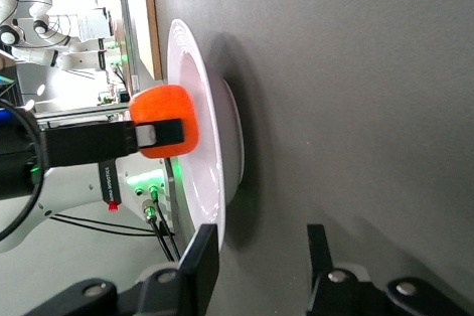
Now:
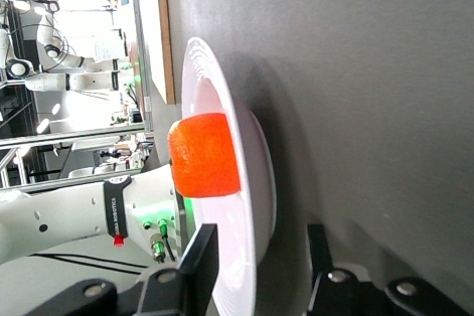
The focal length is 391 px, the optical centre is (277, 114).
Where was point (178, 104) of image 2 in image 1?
[165, 79]
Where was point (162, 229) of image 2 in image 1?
[153, 195]
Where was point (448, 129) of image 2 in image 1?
[337, 80]
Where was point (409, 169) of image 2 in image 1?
[320, 110]
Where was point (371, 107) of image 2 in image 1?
[299, 69]
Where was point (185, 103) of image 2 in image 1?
[171, 75]
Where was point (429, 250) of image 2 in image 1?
[332, 161]
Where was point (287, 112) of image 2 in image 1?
[250, 78]
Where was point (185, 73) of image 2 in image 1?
[169, 51]
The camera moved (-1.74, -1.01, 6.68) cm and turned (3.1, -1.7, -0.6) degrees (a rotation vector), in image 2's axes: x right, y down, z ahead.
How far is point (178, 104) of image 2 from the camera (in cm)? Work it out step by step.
In image 1: (165, 79)
Lens distortion: small
Without the rotation = (165, 79) rotated by (-3.1, 1.7, 0.6) degrees = (178, 99)
Parallax in y = 99 - 104 = -5 px, too small to triangulate
Estimated depth ≈ 67.5 cm
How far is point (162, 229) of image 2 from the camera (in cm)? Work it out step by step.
In image 1: (153, 195)
Lens distortion: small
Without the rotation = (153, 195) rotated by (-3.1, 1.7, 0.6) degrees = (163, 215)
Parallax in y = 215 - 229 = -14 px
Pixels from centre = 215 - 114 = 101 px
Depth = (focal length · move down - pixels from centre · move ahead) / parallax = (391 · (-1.01) - 101 · 6.68) / (-14) = (-394.91 - 674.68) / (-14) = -1069.59 / (-14) = 76.4 cm
